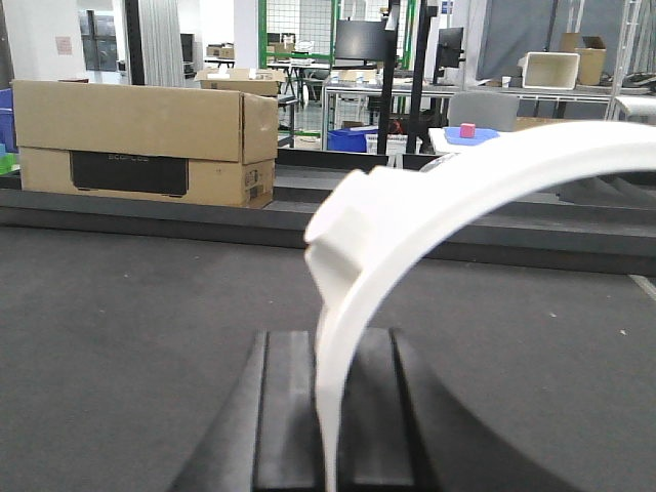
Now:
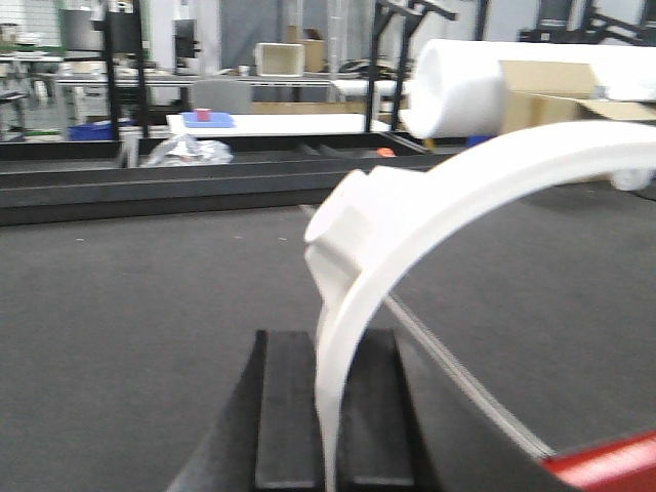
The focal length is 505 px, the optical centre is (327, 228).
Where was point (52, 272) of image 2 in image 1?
hidden
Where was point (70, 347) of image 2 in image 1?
hidden
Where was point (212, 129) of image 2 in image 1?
[474, 147]
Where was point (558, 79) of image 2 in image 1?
out of view
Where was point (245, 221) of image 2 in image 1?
[556, 285]
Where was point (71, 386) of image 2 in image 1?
out of view
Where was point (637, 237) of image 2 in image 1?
out of view
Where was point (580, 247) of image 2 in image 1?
out of view
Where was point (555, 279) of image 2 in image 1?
out of view
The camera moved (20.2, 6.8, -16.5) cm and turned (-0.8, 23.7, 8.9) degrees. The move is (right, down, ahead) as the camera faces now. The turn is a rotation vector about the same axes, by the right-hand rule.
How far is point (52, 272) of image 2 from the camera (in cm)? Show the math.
In image 1: hidden, so can't triangulate
Depth by eye ≈ 86.3 cm
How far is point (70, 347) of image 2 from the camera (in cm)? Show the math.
In image 1: hidden, so can't triangulate
Depth by eye ≈ 67.3 cm
